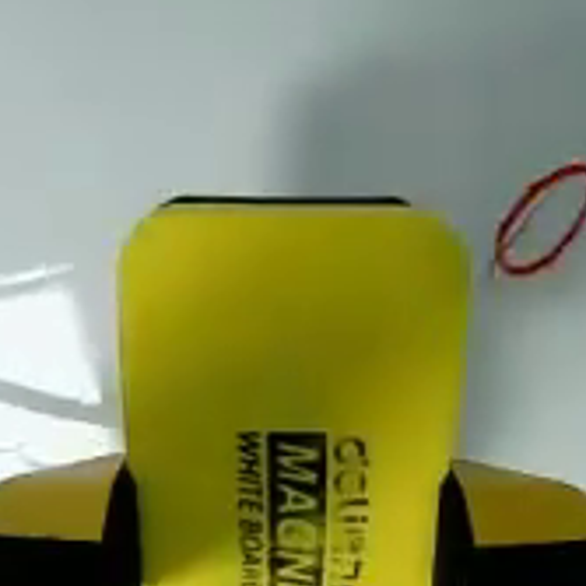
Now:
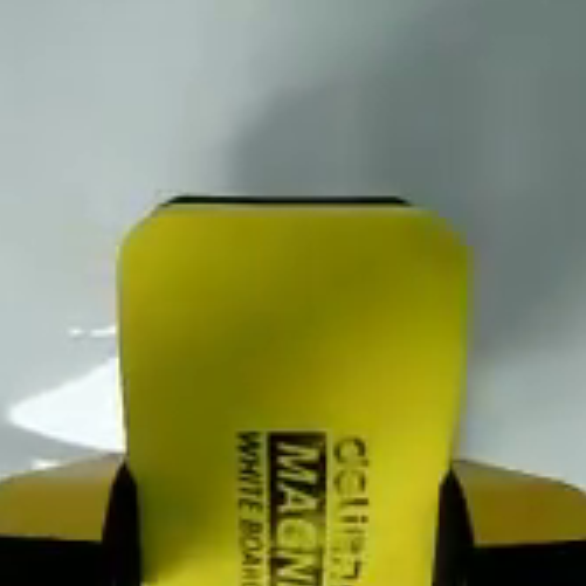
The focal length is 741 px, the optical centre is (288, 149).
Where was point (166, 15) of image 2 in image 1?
out of view
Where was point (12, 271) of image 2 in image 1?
out of view
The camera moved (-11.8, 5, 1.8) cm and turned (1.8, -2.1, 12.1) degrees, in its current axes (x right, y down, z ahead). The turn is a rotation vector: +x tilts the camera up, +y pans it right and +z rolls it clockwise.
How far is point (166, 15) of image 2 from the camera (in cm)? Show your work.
Same point in image 1: out of view, so can't triangulate
Depth ≈ 16.1 cm
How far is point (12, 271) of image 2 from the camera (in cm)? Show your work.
Same point in image 1: out of view, so can't triangulate
Depth ≈ 16.1 cm
